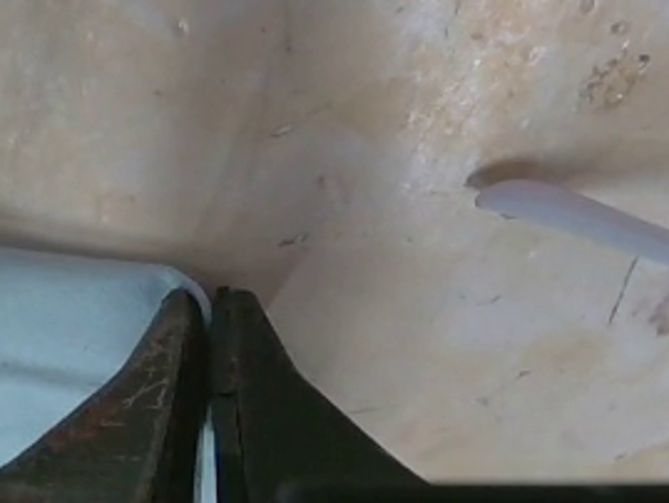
Pixel (6, 215) or pixel (501, 432), farther from camera?
A: pixel (6, 215)
B: pixel (501, 432)
-> B
Pixel (130, 275) or pixel (593, 499), farther from camera?
A: pixel (593, 499)
B: pixel (130, 275)
-> B
Tell me how far into the scene pixel (381, 282) sits, measured from the camera.
A: 150 mm
B: 79 mm
-> A
Checking: how far is pixel (43, 282) from my camera right now?
A: 146 mm
B: 77 mm
C: 41 mm
-> A
I want to know how far pixel (603, 377) is from the camera.
A: 228 mm
B: 160 mm
-> B
In the actual world, pixel (501, 432) is how far from pixel (381, 282)?
A: 34 mm
B: 69 mm
-> A
